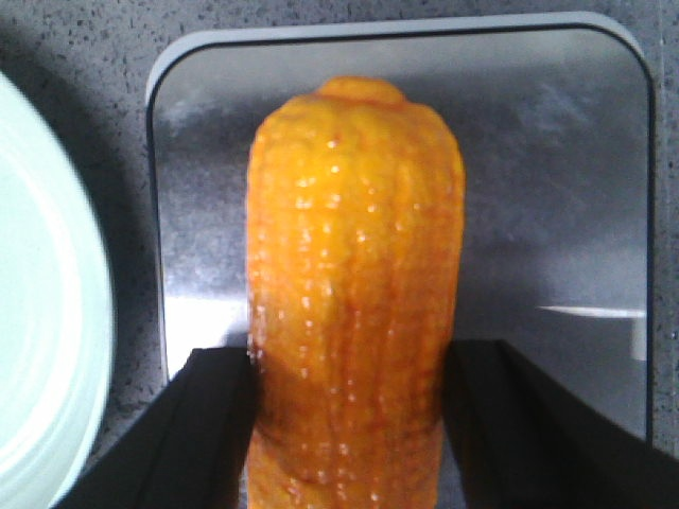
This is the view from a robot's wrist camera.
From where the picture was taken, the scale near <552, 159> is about 13.9 cm away.
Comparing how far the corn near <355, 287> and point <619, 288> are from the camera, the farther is point <619, 288>.
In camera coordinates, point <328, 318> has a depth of 9.7 cm.
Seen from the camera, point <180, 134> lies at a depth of 14.4 cm.
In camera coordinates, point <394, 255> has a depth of 9.7 cm.
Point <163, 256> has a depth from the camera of 14.9 cm.
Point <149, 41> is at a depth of 17.1 cm.
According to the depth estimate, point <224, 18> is 16.8 cm from the camera.
